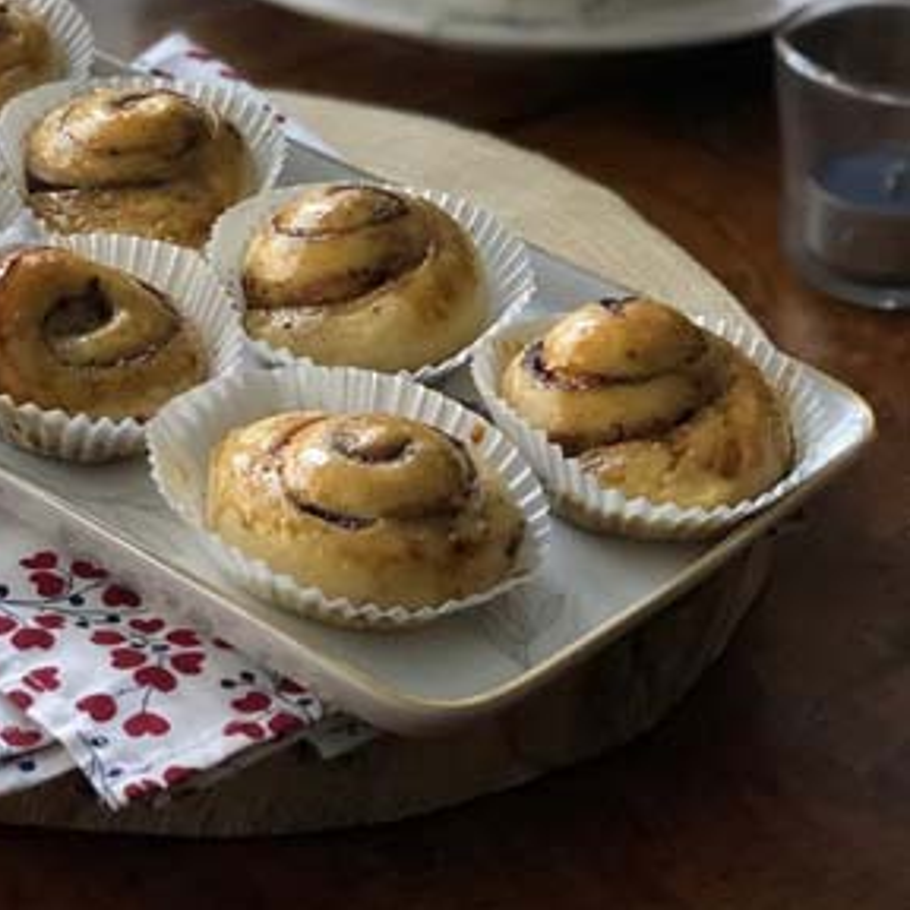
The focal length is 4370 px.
- Before I go further, how long is the glazed cinnamon roll near [364, 507] (centimetres)? Reply in plain English.
- Best guess, 6.3 centimetres.
- Before I go further, how long is the white paper cupcake liner near [330, 393] (centimetres)? Reply in plain English.
- Best guess, 8.6 centimetres.
